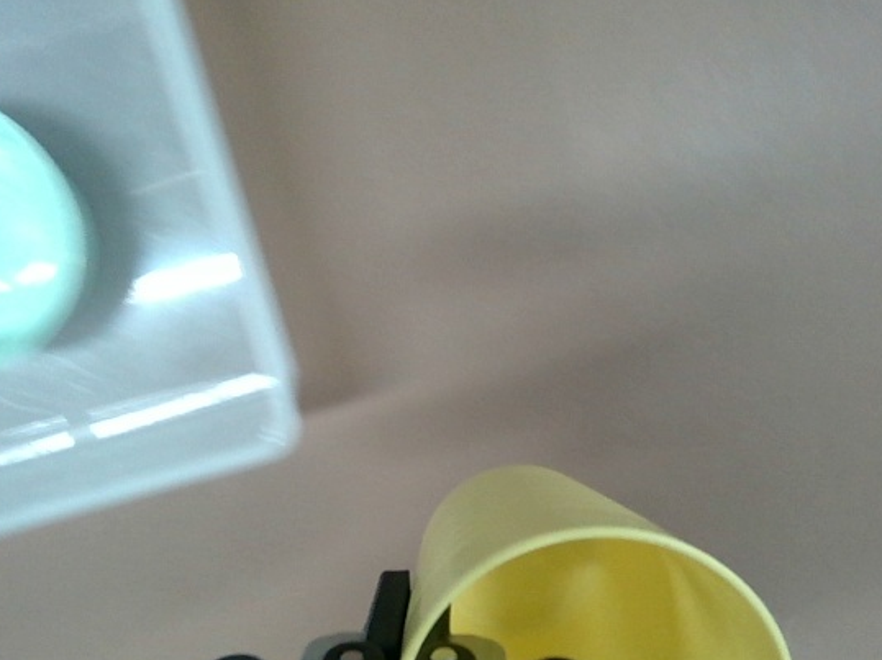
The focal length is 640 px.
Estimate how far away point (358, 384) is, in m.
0.338
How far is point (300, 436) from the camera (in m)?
0.340
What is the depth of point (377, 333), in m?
0.334
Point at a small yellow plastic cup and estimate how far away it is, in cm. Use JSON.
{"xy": [543, 567], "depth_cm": 20.2}
